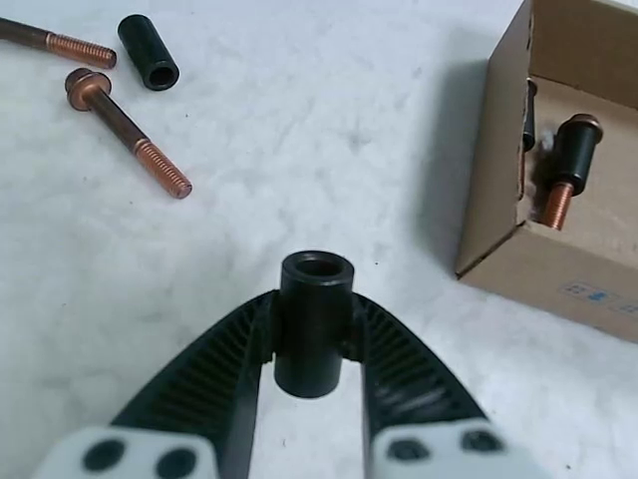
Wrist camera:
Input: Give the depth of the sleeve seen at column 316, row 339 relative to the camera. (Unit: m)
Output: Estimated at 0.122 metres.
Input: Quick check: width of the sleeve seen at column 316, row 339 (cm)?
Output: 2.4 centimetres
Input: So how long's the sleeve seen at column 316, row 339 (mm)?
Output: It comes to about 41 millimetres.
